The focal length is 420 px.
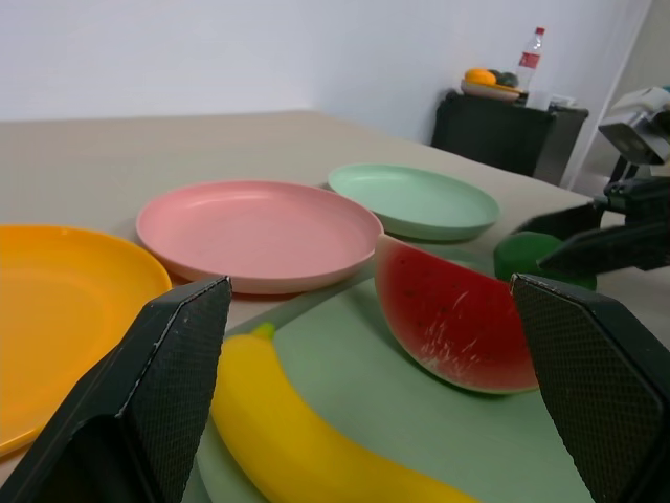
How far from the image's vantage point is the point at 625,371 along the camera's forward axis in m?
0.06

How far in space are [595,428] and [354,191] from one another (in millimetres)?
420

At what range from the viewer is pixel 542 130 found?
1084 millimetres

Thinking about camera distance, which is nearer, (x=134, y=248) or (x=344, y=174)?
(x=134, y=248)

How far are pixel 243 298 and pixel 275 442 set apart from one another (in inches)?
4.91

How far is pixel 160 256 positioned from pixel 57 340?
0.07 m

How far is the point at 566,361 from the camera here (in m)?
0.08

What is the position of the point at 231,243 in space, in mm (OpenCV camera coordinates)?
(-82, -8, 327)

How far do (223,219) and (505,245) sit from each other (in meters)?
0.23

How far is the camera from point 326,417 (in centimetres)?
19.3

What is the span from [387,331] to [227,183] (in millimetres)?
232

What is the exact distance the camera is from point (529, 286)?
0.312ft

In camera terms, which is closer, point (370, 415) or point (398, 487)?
point (398, 487)

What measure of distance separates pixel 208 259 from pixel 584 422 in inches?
10.42

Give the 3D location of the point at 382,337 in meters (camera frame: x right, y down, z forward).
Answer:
(0.029, 0.052, 0.253)

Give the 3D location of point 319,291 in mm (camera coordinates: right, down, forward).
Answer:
(-11, 26, 285)

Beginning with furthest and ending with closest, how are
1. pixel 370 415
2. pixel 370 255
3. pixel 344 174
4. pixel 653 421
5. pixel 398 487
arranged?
pixel 344 174 → pixel 370 255 → pixel 370 415 → pixel 398 487 → pixel 653 421

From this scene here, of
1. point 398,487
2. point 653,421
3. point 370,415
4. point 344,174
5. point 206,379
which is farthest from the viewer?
point 344,174

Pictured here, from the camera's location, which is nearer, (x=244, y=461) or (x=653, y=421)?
(x=653, y=421)

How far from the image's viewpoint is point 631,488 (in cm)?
6.1

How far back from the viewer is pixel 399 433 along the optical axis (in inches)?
7.52

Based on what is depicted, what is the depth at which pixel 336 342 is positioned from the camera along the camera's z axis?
244 mm

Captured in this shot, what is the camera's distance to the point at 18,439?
0.16 m
